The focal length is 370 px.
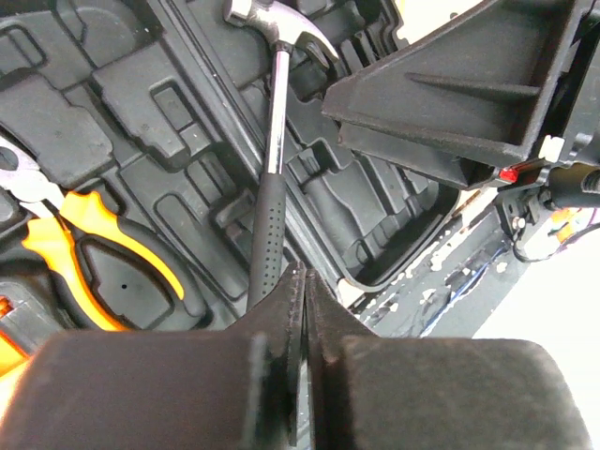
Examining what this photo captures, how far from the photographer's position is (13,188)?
16.6cm

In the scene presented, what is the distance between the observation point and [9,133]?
164mm

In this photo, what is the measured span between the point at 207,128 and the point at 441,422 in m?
0.203

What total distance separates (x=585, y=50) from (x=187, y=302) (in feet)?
0.706

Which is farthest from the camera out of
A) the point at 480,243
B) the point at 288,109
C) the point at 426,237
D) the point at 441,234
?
the point at 480,243

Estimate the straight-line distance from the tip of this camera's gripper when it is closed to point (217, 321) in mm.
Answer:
99

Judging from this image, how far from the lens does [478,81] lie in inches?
5.29

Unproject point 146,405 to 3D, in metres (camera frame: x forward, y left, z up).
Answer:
(0.030, 0.013, -0.014)

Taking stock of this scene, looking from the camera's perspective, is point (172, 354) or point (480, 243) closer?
point (172, 354)

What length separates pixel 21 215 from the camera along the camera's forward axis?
0.552 ft

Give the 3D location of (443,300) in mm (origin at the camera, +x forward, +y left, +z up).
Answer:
(354, -134, -70)

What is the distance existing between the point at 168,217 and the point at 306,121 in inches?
4.17

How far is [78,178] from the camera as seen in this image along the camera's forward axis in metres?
0.176

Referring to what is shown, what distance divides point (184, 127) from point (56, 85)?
0.210 ft

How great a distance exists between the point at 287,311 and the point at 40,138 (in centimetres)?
15.2

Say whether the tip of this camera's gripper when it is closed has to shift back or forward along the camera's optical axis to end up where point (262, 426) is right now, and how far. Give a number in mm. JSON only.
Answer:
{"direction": "back", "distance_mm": 104}

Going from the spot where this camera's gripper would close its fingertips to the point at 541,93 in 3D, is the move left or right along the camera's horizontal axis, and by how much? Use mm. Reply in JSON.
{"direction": "right", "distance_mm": 82}

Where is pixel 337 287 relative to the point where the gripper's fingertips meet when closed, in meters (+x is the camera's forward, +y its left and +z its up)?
(0.103, -0.023, -0.022)

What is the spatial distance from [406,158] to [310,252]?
0.272 ft

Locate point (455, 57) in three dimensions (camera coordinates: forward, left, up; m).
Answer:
(0.143, -0.059, 0.067)

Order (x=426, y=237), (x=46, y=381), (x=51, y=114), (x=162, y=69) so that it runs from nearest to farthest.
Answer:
(x=46, y=381)
(x=51, y=114)
(x=162, y=69)
(x=426, y=237)

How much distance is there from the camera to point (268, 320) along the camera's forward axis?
8.7cm

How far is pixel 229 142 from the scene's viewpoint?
0.207m

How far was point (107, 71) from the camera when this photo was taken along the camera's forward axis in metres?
0.179

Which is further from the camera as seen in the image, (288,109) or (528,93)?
(288,109)

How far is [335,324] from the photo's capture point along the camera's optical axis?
85mm

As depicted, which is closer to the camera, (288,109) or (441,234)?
(288,109)
